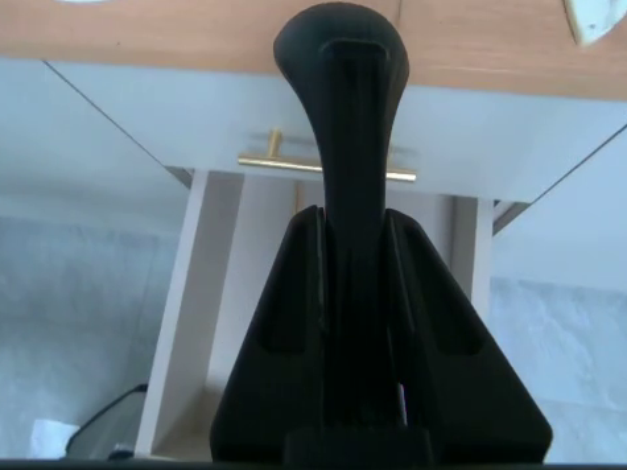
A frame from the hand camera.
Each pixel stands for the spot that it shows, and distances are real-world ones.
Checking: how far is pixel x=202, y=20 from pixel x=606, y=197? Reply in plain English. Looks like 43.7 cm.
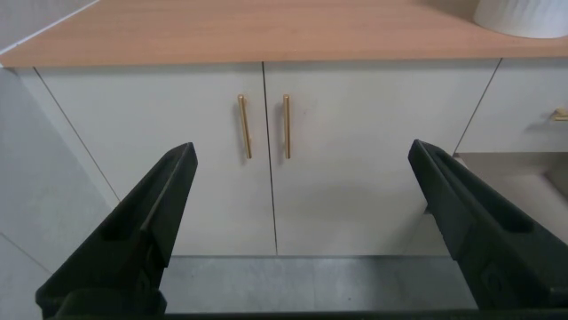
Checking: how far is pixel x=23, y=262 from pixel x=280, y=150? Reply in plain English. Looks like 52.3 cm.
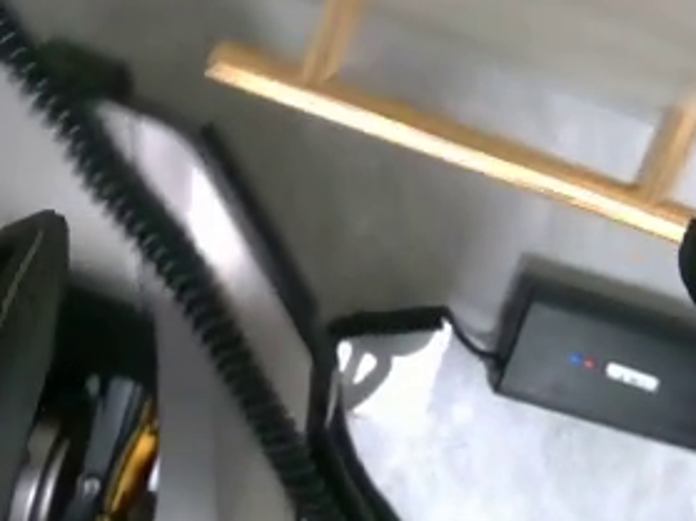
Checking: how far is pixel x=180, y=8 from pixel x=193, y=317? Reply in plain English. Looks like 33.2 cm.
